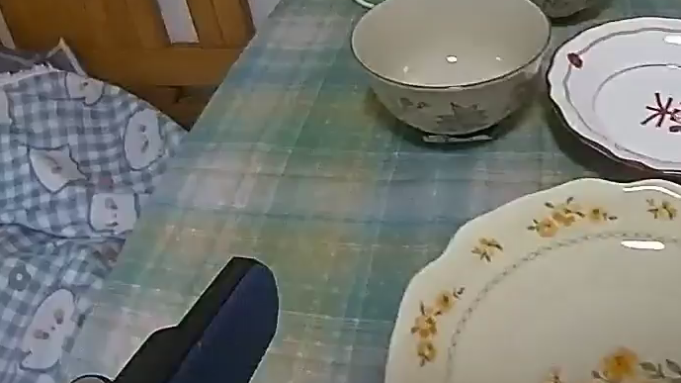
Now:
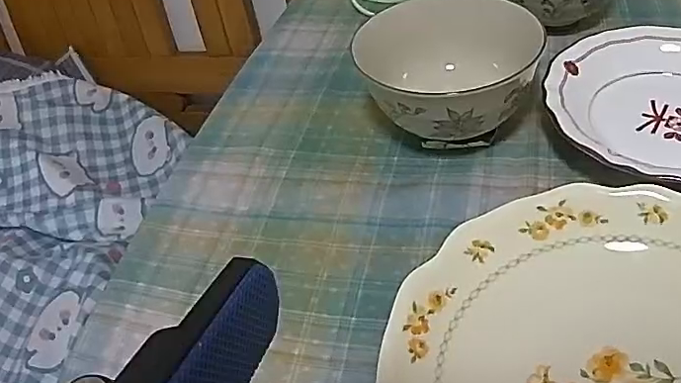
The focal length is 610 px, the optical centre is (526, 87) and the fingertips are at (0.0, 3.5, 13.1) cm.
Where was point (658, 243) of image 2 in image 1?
[667, 240]
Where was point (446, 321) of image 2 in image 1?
[454, 323]
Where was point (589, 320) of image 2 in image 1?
[599, 319]
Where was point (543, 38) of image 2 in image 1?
[547, 30]
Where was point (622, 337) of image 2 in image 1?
[632, 337]
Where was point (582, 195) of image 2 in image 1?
[590, 191]
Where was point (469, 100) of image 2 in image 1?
[474, 94]
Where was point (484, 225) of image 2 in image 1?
[492, 222]
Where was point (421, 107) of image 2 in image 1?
[424, 101]
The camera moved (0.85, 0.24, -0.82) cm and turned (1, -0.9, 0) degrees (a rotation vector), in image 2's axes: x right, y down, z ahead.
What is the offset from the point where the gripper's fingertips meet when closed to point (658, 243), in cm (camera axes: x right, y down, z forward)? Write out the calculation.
Same point in image 1: (667, 240)
Lens distortion: small
Corrected for the turn = (667, 240) rotated by (-1, 0.9, 0) degrees = (678, 252)
Shift in x = 678 − 658 = 20 px
Pixels from centre = 678 − 526 = 152 px
Depth = (focal length × move right − pixels from centre × move ahead) / shift = (610 × 0.85 − 152 × (-0.82)) / 20 = (518.5 − (-124.64)) / 20 = 643.14 / 20 = 32.2 cm
Right of the camera ≈ 7.3 cm
Down from the camera ≈ 8.5 cm
Offset = (right, down, depth) − fingertips = (7.3, 8.5, 32.2) − (0.0, 3.5, 13.1) = (7.3, 5.0, 19.1) cm
Is that point where the fingertips would close? no
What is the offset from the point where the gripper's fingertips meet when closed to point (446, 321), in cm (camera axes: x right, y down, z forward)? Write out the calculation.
Same point in image 1: (454, 323)
Lens distortion: noticeable, but triangulation still works here
Corrected for the turn = (454, 323) rotated by (-1, 0.9, 0) degrees = (463, 335)
Shift in x = 463 − 446 = 17 px
Pixels from centre = 463 − 526 = -63 px
Depth = (focal length × move right − pixels from centre × move ahead) / shift = (610 × 0.85 − (-63) × (-0.82)) / 17 = (518.5 − 51.66) / 17 = 466.84 / 17 = 27.5 cm
Right of the camera ≈ -3.8 cm
Down from the camera ≈ 11.1 cm
Offset = (right, down, depth) − fingertips = (-3.8, 11.1, 27.5) − (0.0, 3.5, 13.1) = (-3.8, 7.6, 14.4) cm
Is that point where the fingertips would close? no
